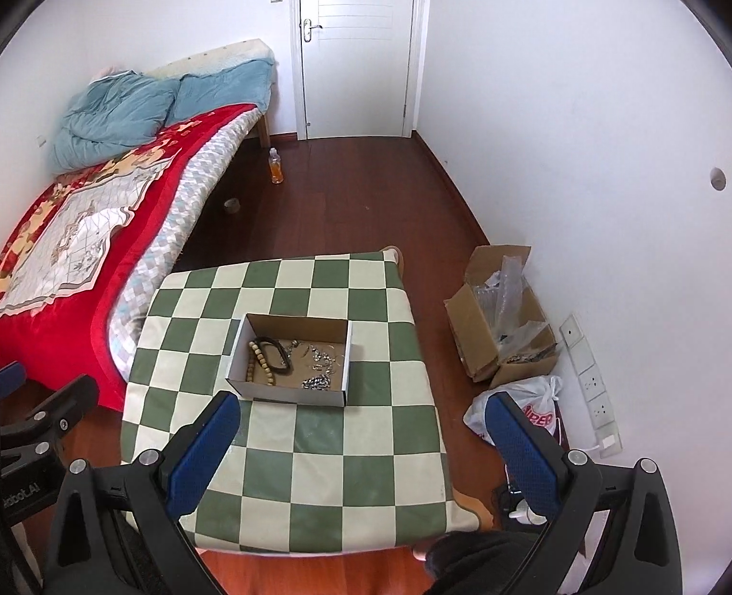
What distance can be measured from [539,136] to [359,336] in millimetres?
917

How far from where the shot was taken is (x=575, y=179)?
666mm

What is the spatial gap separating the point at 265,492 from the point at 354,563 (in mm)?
512

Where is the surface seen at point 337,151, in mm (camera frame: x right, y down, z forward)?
(-205, -1095, 2021)

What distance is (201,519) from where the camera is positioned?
0.307 m

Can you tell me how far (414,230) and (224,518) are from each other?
4.572ft

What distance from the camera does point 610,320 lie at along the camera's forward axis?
58.7 centimetres

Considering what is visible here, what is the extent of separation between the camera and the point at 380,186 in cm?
170.5

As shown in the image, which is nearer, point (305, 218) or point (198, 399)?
point (198, 399)

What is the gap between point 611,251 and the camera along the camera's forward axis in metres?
0.568

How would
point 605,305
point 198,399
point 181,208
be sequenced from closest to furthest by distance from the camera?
point 198,399, point 605,305, point 181,208

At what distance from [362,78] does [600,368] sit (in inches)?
90.88

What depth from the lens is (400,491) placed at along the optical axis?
0.365 metres

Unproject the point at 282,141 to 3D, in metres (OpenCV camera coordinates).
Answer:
(-0.689, -1.320, 2.167)

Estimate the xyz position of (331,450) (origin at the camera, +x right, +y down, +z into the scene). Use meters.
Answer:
(-0.051, 0.231, 0.403)

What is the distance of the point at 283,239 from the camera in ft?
4.506

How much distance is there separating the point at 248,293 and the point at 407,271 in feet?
2.648

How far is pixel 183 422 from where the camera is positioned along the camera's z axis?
1.325ft

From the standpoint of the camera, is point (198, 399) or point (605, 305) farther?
point (605, 305)

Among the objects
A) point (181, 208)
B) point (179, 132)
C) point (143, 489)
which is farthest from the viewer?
point (179, 132)

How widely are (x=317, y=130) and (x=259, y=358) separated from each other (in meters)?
2.249

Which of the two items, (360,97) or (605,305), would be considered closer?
(605,305)

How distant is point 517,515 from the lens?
1.948 feet
